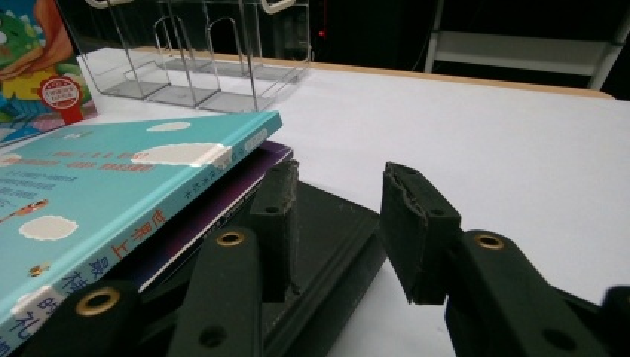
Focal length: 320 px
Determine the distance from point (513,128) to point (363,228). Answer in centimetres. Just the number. 23.4
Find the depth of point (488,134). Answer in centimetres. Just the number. 29.9
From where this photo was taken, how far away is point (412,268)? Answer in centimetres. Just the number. 8.1
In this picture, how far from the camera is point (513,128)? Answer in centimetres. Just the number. 30.7
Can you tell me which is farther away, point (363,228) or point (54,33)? point (54,33)
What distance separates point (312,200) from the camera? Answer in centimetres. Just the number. 17.7
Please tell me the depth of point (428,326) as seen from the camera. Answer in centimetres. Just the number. 15.8
